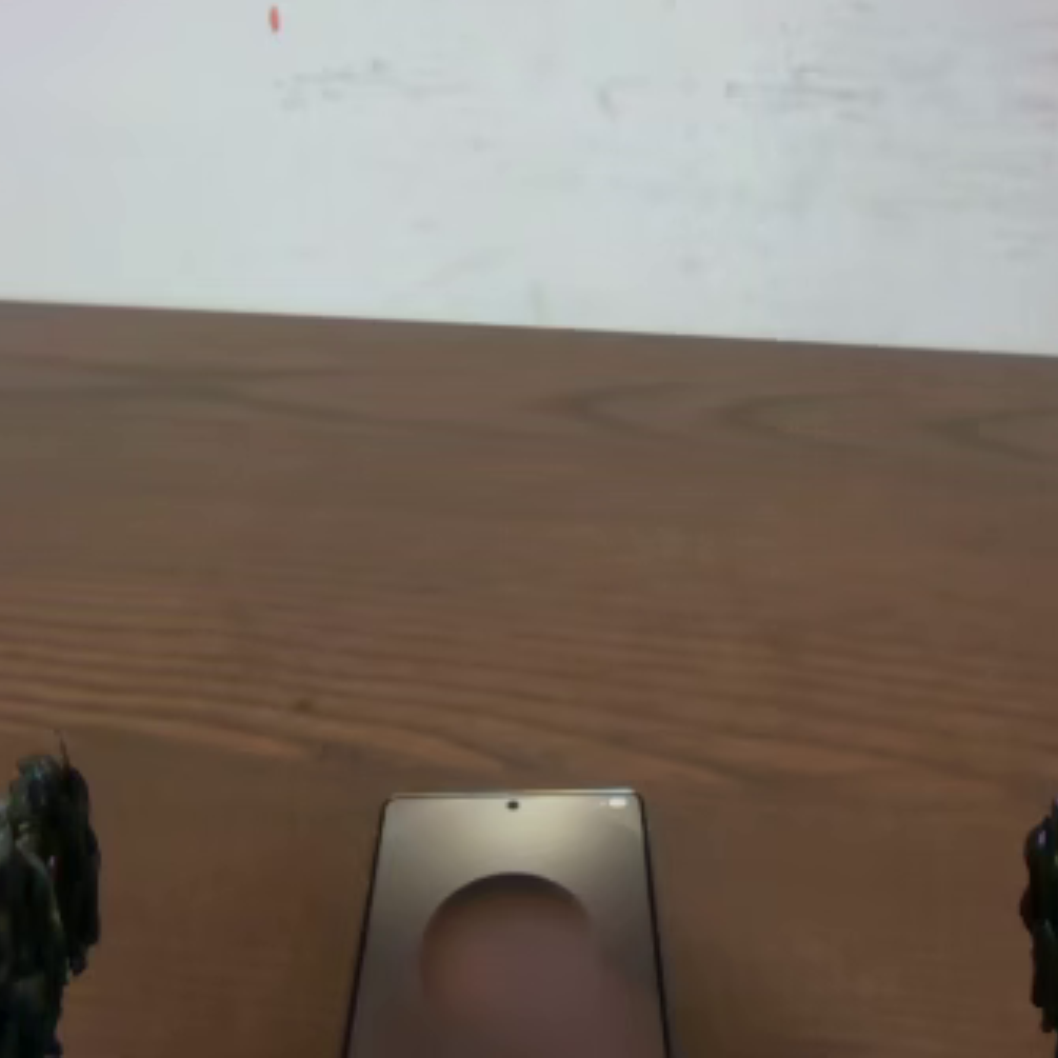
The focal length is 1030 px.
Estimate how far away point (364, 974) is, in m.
0.26
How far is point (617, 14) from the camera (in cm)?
52.5
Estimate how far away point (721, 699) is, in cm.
35.1
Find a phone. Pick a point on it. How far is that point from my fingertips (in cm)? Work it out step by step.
Where the fingertips would meet: pixel (572, 853), depth ≈ 9.5 cm
Phone: pixel (510, 917), depth ≈ 27.6 cm
Ahead = object depth - fingertip depth = 27.6 - 9.5 = 18.1 cm
Right of the fingertips ≈ -1.9 cm
Down from the fingertips ≈ 8.1 cm
Distance = √(ahead² + right² + down²) = √(18.1² + (-1.9)² + 8.1²) = 19.9 cm
